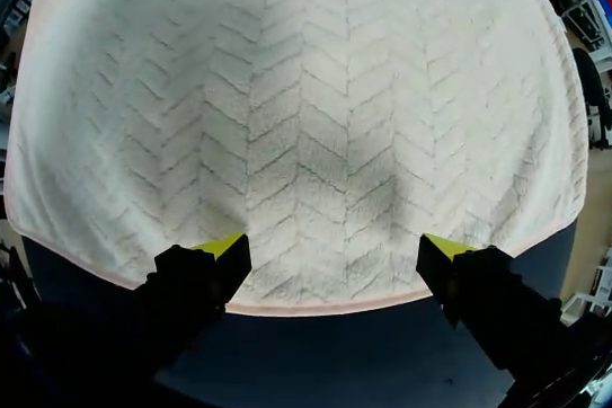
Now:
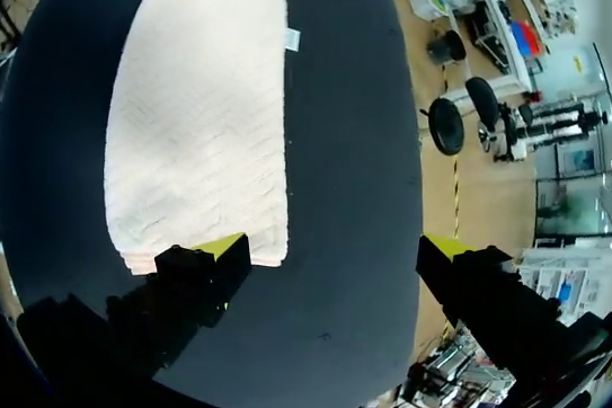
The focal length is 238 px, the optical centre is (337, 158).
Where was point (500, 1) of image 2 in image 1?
out of view
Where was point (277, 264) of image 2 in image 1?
[417, 295]
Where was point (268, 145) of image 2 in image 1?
[413, 86]
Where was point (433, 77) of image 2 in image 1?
hidden
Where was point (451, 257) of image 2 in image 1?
on the gripper
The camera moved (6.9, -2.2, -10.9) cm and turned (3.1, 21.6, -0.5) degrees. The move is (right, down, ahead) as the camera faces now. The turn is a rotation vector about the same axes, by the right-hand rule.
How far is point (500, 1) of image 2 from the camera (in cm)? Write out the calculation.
In image 1: out of view, so can't triangulate
Estimated depth ≈ 110.7 cm
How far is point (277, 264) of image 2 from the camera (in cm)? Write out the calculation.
In image 1: (417, 295)
Lens distortion: too large to triangulate
Estimated depth ≈ 24.4 cm
